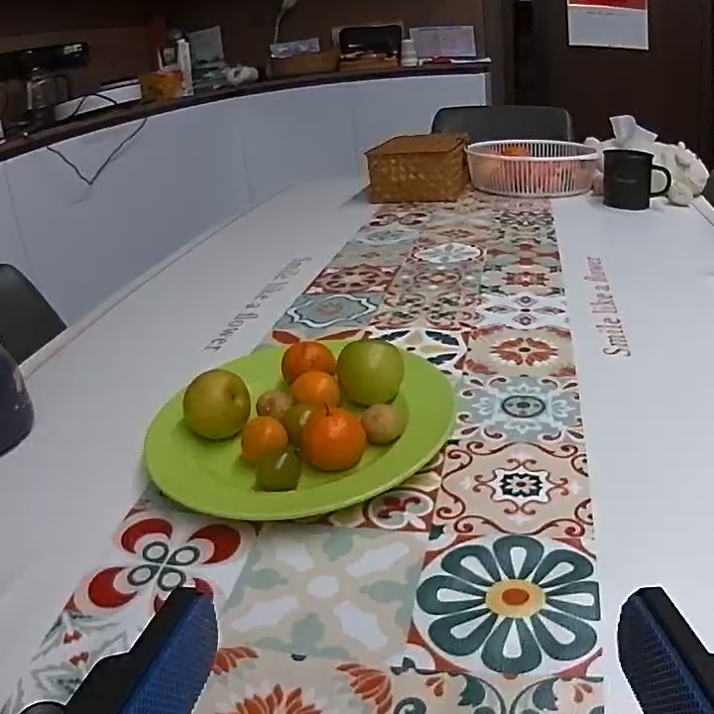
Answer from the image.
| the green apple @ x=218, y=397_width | 0.048 meters |
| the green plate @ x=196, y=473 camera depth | 0.381 meters |
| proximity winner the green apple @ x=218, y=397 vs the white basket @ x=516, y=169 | the green apple |
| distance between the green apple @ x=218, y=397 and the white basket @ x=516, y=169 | 0.785 meters |
